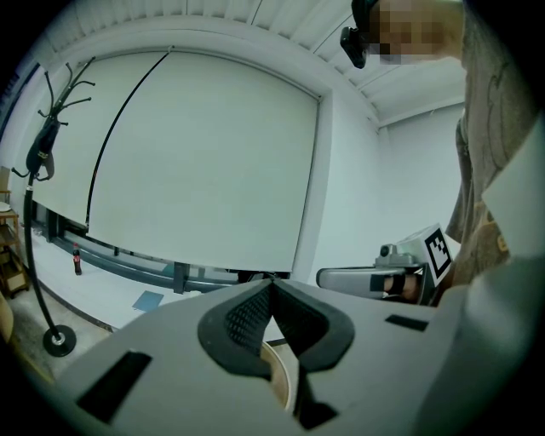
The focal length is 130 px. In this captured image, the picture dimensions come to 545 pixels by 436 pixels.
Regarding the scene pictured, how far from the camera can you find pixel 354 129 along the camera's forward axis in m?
1.085

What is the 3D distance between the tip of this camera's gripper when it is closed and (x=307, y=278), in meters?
0.965

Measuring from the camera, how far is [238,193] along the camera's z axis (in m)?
0.878

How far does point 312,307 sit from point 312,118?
5.090ft

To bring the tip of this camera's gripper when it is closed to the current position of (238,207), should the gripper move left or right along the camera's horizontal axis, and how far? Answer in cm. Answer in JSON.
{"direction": "left", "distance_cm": 23.9}

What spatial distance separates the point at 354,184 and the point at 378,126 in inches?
53.87

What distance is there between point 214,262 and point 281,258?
533 millimetres

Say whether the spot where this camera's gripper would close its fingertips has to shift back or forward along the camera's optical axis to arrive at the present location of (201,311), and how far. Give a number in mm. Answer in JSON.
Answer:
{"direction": "back", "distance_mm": 53}

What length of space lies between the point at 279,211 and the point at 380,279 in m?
0.915

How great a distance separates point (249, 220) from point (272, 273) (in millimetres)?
467

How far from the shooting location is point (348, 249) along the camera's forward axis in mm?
1103

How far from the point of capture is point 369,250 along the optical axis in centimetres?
127.6

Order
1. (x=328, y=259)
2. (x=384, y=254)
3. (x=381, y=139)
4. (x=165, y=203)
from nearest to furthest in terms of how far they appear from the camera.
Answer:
1. (x=384, y=254)
2. (x=165, y=203)
3. (x=328, y=259)
4. (x=381, y=139)

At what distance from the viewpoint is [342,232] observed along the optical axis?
1.045 meters

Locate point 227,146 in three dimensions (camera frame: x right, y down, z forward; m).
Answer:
(-0.312, -0.513, 0.818)

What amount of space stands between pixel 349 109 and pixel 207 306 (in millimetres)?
1864

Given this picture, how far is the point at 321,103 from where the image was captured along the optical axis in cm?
113.8

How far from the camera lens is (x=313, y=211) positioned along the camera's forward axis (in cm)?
103.4

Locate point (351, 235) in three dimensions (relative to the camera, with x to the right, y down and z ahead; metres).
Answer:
(0.753, 0.165, 1.100)

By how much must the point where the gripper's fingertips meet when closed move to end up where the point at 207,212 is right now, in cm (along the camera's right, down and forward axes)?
(-43.6, -9.1, 69.2)

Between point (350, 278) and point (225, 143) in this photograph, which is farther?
point (225, 143)

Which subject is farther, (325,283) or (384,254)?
(384,254)

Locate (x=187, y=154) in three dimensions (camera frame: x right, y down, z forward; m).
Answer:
(-0.560, -0.425, 0.718)

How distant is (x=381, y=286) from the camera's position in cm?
10.6

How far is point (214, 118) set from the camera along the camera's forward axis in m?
0.756

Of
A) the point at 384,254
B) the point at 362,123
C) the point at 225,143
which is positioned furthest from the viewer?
the point at 362,123

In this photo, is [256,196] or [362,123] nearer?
[256,196]
